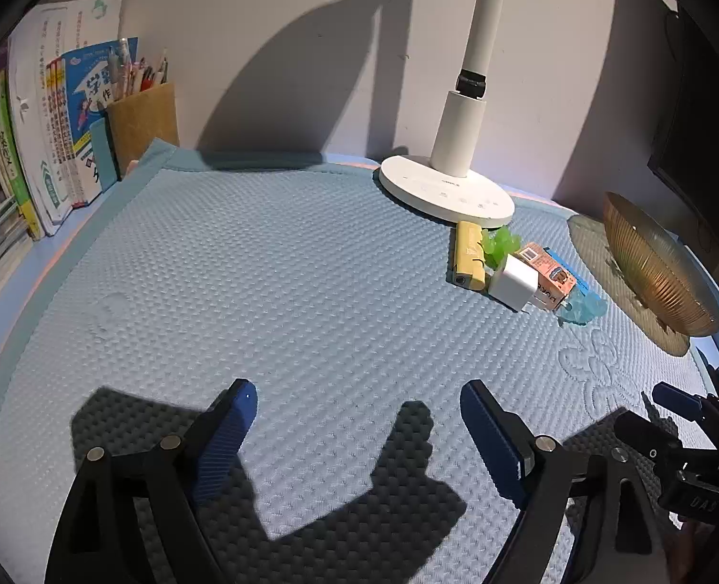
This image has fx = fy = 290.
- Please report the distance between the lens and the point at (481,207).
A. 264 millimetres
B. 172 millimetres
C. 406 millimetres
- A.
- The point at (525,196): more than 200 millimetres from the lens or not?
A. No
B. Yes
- B.
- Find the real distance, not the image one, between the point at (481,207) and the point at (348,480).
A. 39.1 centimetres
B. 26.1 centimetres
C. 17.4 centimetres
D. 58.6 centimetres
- B.
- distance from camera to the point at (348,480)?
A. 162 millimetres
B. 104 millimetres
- B.
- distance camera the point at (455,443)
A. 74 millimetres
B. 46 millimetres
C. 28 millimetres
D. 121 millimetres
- D.
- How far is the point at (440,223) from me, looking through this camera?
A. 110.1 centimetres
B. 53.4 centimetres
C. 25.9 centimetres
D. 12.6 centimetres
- C.
